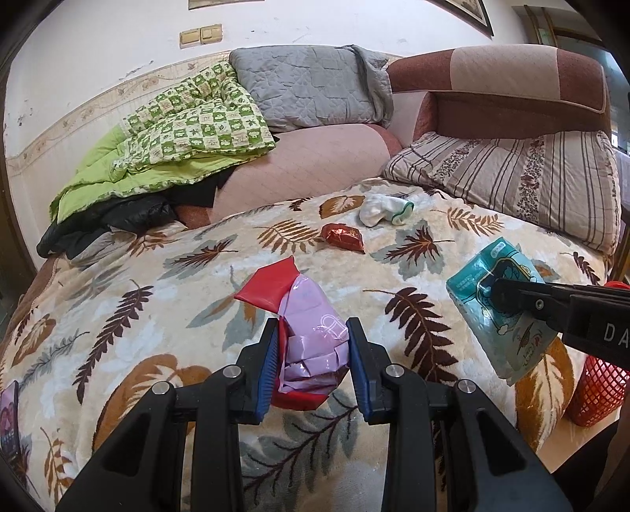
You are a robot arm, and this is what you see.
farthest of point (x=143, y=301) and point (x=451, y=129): point (x=451, y=129)
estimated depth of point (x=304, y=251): 0.386 m
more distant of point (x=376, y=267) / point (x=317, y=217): point (x=317, y=217)
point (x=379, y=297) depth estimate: 0.274 m
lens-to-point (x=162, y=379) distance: 0.181 m
